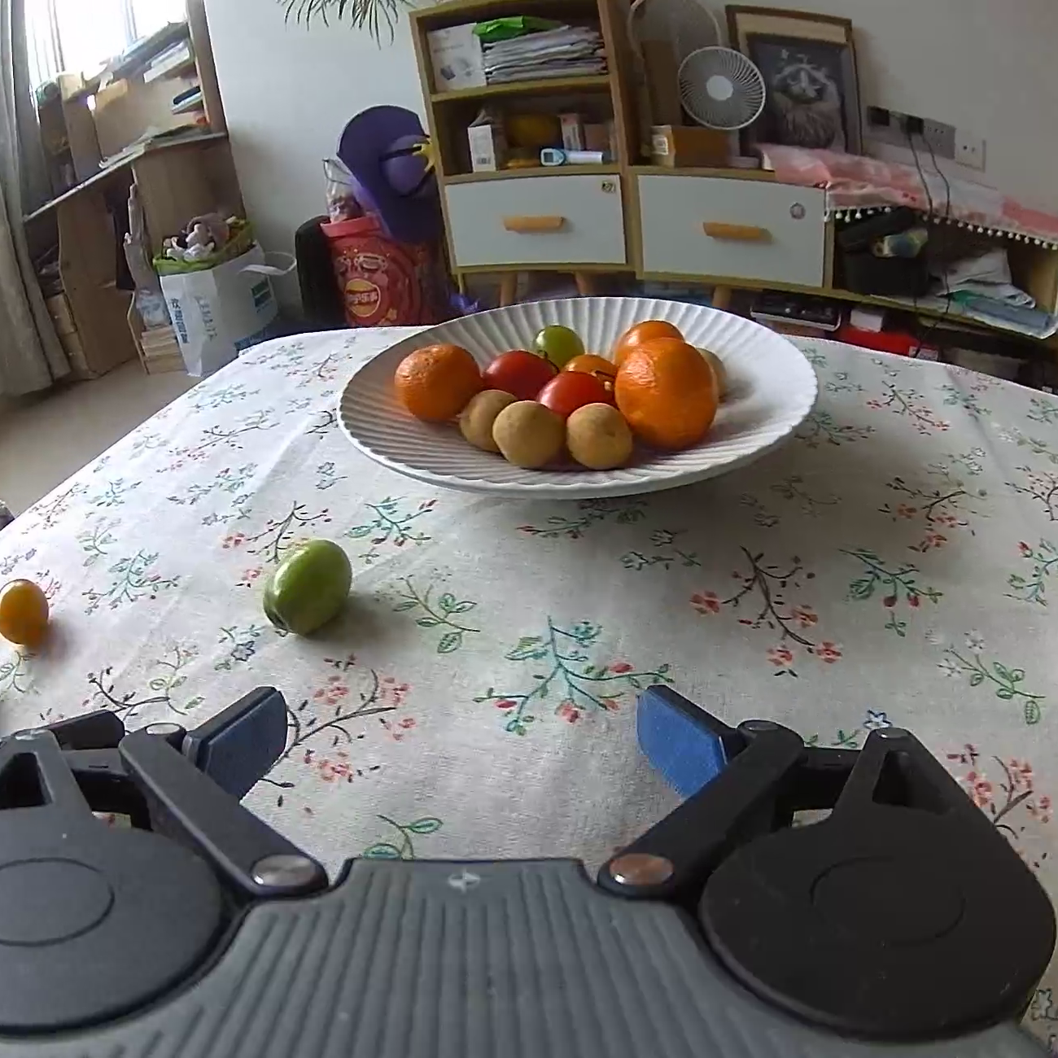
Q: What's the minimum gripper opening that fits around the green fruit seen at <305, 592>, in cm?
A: 2.6 centimeters or so.
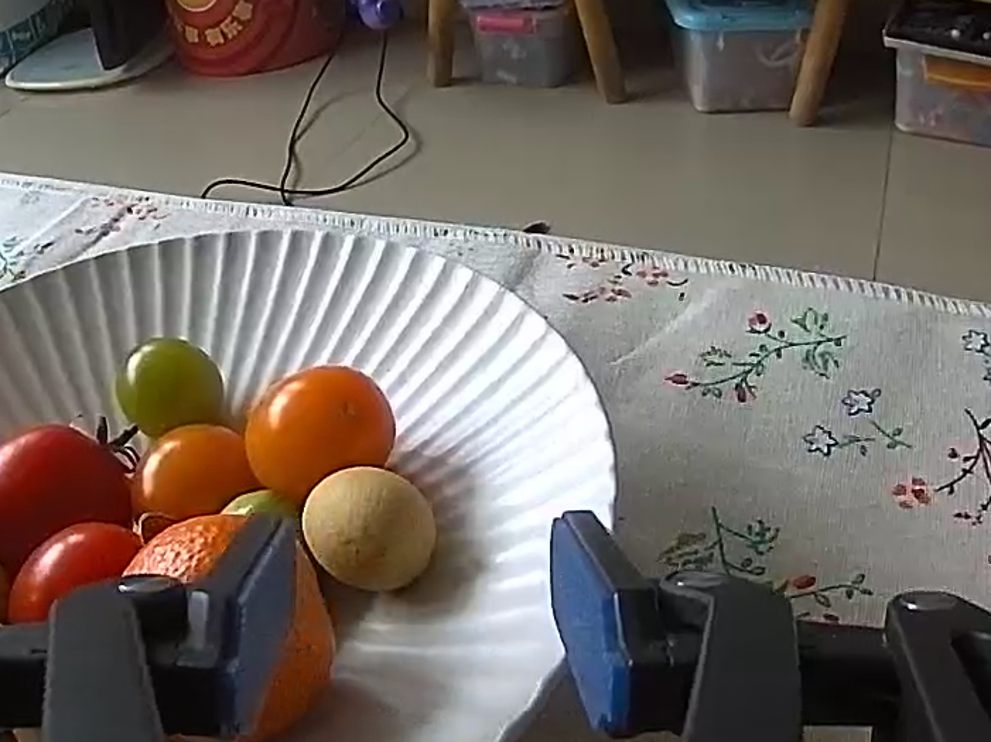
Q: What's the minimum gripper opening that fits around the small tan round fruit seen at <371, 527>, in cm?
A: 2.7 centimeters or so.
